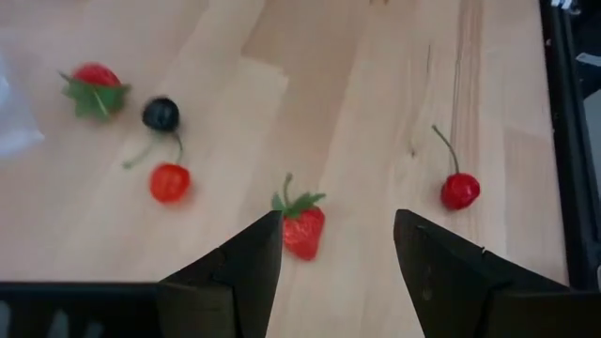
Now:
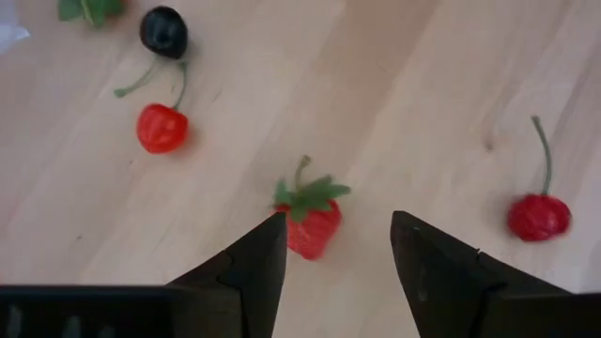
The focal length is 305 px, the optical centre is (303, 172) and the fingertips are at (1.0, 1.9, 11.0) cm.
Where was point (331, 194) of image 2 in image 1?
[313, 200]
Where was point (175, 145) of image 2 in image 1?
[180, 194]
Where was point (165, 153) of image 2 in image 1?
[173, 201]
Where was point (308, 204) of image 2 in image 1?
[297, 210]
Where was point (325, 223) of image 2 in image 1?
[315, 220]
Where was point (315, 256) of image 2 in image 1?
[311, 254]
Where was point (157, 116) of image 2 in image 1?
[166, 173]
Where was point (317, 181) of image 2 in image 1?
[299, 196]
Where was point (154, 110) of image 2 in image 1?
[163, 168]
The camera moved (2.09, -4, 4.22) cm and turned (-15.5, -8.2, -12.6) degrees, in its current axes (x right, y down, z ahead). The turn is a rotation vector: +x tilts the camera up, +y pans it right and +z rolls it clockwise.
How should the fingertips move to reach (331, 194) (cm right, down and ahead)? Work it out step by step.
In image 1: (313, 200)
Lens distortion: small
With the camera's turn undone = (313, 200) rotated by (15.5, 8.2, 12.6) degrees = (360, 124)
Parallax in y = 124 − 194 = -70 px
Pixels from centre = 124 − 172 = -48 px
Depth = (focal length × move down − pixels from centre × move ahead) / parallax = (305 × (-4) − (-48) × 4.22) / (-70) = (-1220 − (-202.56)) / (-70) = -1017.44 / (-70) = 14.5 cm
Right of the camera = (x − centre x) × depth / focal length = (331 − 303) × 14.5 / 305 = 1.3 cm
Down from the camera = (y − centre y) × depth / focal length = (194 − 172) × 14.5 / 305 = 1.0 cm
Offset = (right, down, depth) − fingertips = (1.3, 1.0, 14.5) − (1.0, 1.9, 11.0) = (0.3, -0.9, 3.5) cm
Is that point where the fingertips would close? no
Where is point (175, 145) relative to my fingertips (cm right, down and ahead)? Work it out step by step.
In image 1: (180, 194)
Lens distortion: small
With the camera's turn undone = (180, 194) rotated by (15.5, 8.2, 12.6) degrees = (233, 90)
Parallax in x = 233 − 175 = 58 px
Pixels from centre = 233 − 303 = -70 px
Depth = (focal length × move right − pixels from centre × move ahead) / parallax = (305 × 2.09 − (-70) × 4.22) / 58 = (637.45 − (-295.4)) / 58 = 932.85 / 58 = 16.1 cm
Right of the camera = (x − centre x) × depth / focal length = (175 − 303) × 16.1 / 305 = -6.8 cm
Down from the camera = (y − centre y) × depth / focal length = (145 − 172) × 16.1 / 305 = -1.4 cm
Offset = (right, down, depth) − fingertips = (-6.8, -1.4, 16.1) − (1.0, 1.9, 11.0) = (-7.8, -3.3, 5.1) cm
Is that point where the fingertips would close? no
